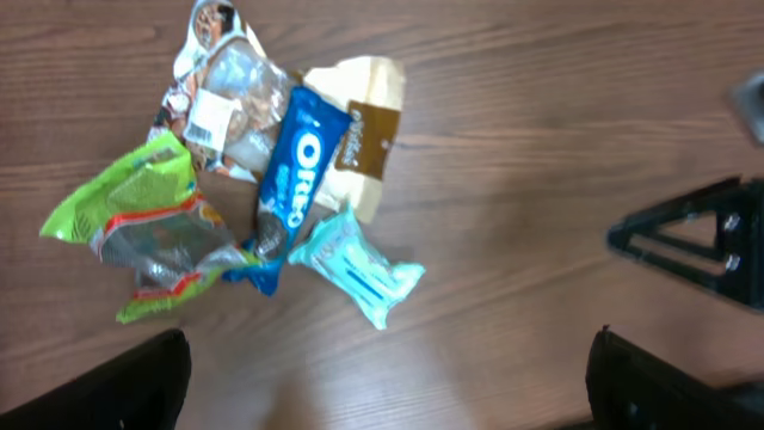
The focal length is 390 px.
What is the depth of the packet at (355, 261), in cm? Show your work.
Physical size ≈ 11.2 cm
Edge pixels: (314, 230), (403, 298)
Apparent size = √((403 - 314)² + (298 - 230)²) = 112 px
Depth = focal length · physical size / apparent size = 390 · 11.2 / 112 = 39.0 cm
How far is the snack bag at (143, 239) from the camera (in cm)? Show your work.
Physical size ≈ 12.7 cm
Edge pixels: (101, 172), (183, 302)
Apparent size = √((183 - 101)² + (302 - 172)²) = 154 px
Depth = focal length · physical size / apparent size = 390 · 12.7 / 154 = 32.2 cm
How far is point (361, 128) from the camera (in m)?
0.364
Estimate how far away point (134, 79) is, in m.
0.364
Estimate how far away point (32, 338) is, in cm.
35.7
